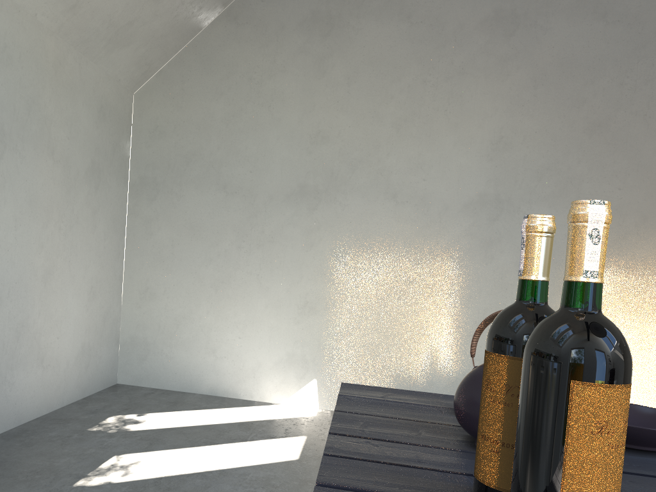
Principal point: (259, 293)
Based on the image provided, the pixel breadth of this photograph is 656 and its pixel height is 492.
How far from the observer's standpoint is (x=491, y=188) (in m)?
4.01

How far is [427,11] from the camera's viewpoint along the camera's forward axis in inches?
160

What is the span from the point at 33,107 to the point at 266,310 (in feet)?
6.99

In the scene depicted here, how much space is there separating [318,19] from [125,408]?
3197 mm

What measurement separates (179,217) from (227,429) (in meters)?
1.77

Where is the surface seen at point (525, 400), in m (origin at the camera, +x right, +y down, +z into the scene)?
(0.25, 0.10, 0.53)

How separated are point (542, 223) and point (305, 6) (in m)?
4.15

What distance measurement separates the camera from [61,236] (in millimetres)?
3627

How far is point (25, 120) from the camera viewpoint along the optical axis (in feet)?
10.4

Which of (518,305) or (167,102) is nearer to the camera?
(518,305)

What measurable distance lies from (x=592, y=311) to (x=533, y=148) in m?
3.95

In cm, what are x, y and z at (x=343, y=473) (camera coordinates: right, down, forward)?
(11, 24, 74)

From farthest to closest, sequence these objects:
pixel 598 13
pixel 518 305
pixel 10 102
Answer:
pixel 598 13 > pixel 10 102 > pixel 518 305

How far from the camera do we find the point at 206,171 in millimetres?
4417

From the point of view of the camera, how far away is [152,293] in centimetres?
454

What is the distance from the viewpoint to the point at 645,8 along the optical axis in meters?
3.79

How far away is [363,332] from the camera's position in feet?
13.9

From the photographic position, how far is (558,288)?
3951 mm

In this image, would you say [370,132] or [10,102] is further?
[370,132]

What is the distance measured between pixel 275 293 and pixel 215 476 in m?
1.85

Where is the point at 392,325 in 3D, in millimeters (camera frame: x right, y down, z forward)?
(994, 233, 4178)

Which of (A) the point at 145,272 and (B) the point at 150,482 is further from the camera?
(A) the point at 145,272

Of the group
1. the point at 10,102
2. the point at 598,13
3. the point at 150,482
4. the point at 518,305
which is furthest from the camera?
the point at 598,13
